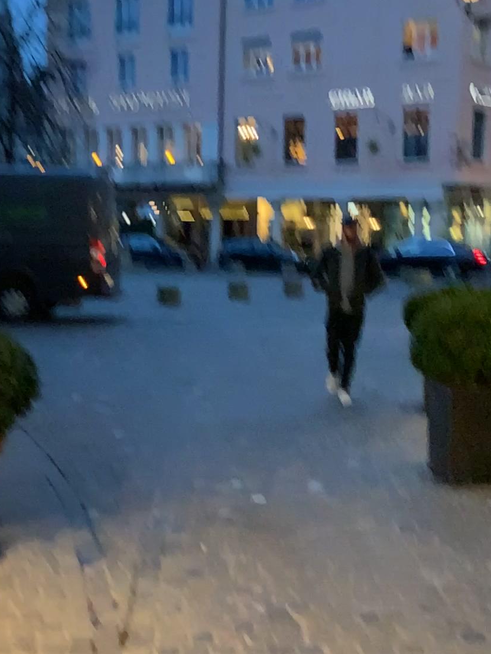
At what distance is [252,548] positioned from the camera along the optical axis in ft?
14.5

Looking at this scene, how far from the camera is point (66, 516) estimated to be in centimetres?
473

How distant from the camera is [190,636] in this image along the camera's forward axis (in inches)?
133

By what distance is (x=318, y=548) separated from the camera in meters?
4.40

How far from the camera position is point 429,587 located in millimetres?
3922

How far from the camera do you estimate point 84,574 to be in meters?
4.00
